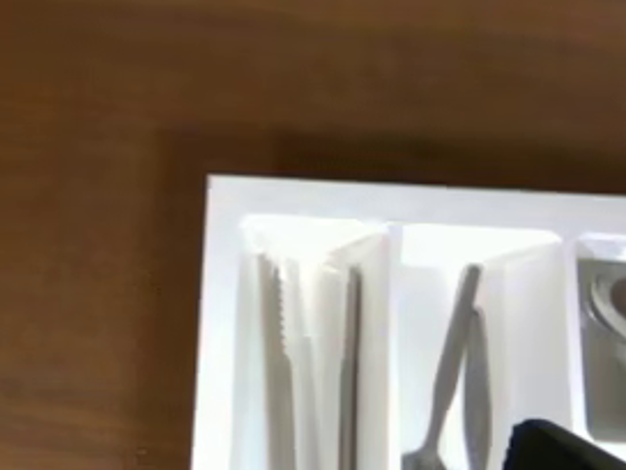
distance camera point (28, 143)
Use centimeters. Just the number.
42.1
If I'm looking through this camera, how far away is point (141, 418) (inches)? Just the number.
15.7
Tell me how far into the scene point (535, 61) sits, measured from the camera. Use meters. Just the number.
0.466
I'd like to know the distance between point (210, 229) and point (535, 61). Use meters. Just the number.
0.223
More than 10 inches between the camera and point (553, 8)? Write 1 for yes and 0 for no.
1
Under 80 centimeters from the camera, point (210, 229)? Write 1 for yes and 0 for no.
1
